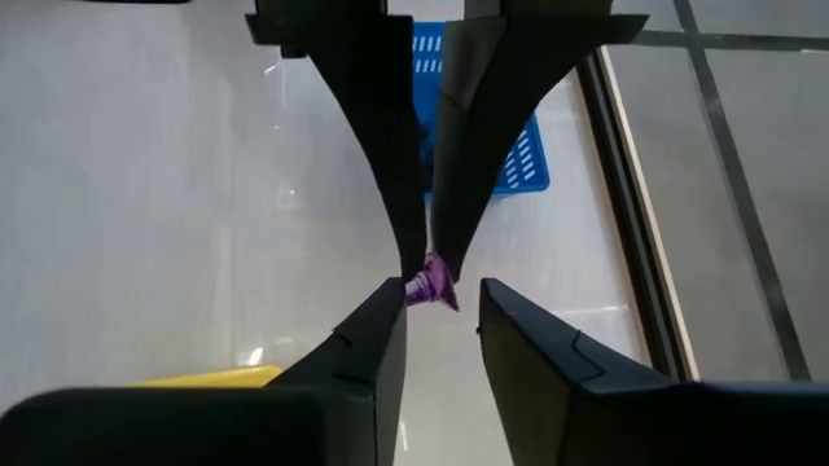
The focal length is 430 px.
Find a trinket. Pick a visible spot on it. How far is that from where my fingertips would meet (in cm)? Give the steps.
Where the fingertips would meet: pixel (452, 304), depth ≈ 10.9 cm
Trinket: pixel (430, 281), depth ≈ 12.2 cm
Ahead = object depth − fingertip depth = 12.2 − 10.9 = 1.3 cm
Right of the fingertips ≈ -0.5 cm
Down from the fingertips ≈ -0.4 cm
Straight-line distance = √(ahead² + right² + down²) = √(1.3² + (-0.5)² + (-0.4)²) = 1.4 cm
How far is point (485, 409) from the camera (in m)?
0.327
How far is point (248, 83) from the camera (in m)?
0.371
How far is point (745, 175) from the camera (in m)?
1.473
